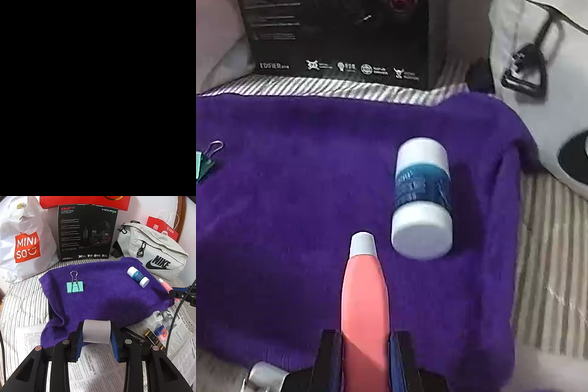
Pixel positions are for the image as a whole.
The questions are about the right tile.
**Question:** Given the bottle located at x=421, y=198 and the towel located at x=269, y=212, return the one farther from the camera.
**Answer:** It's the towel.

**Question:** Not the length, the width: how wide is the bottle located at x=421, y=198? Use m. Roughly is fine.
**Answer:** Just about 0.03 meters.

